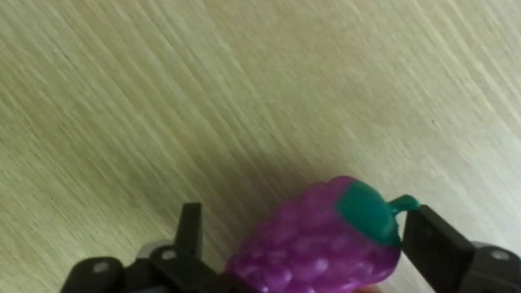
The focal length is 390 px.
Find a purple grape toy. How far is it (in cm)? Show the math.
Location: (313, 238)
Endpoints: (288, 201), (369, 285)
Apparent size = √((369 - 288)² + (285 - 201)²) = 117 px
Actual size ≈ 4.1 cm
Distance = focal length · actual size / apparent size = 390 · 4.1 / 117 = 13.7 cm
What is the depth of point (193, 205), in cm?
15.2
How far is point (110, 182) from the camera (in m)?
0.169
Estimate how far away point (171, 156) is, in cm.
16.9
